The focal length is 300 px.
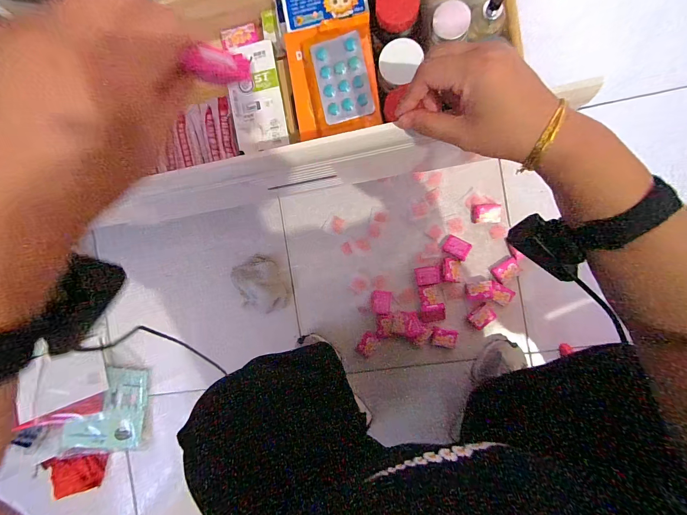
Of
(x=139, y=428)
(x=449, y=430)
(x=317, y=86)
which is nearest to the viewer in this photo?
(x=317, y=86)

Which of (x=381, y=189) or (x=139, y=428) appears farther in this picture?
(x=139, y=428)

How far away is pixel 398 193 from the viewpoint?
2.275 feet

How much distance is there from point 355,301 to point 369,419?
275 millimetres

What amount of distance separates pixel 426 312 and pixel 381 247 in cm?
17.6

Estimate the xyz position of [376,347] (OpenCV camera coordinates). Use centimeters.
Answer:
(7.7, 20.8, 70.2)

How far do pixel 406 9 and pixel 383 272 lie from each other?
47.2 cm

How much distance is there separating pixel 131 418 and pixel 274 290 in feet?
1.68

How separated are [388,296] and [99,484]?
3.124 feet

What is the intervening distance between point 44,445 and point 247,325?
2.114ft

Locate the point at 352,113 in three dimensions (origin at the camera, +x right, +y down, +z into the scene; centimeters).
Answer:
(1.0, -16.5, 34.6)

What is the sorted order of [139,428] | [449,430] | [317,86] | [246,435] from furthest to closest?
[139,428], [449,430], [246,435], [317,86]

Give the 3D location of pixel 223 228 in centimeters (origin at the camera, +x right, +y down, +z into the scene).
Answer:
(-28.8, -6.9, 72.6)

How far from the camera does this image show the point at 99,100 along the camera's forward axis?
13.1 cm

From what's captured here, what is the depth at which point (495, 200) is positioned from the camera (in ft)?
2.15

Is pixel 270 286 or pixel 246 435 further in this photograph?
pixel 270 286

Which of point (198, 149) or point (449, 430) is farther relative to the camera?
point (449, 430)

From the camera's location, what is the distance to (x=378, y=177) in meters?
0.70

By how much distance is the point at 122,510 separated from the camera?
804mm

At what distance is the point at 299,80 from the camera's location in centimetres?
36.0

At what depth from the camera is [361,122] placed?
1.121 ft

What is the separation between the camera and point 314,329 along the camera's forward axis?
0.73m

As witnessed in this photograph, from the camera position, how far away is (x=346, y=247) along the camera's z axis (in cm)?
70.6
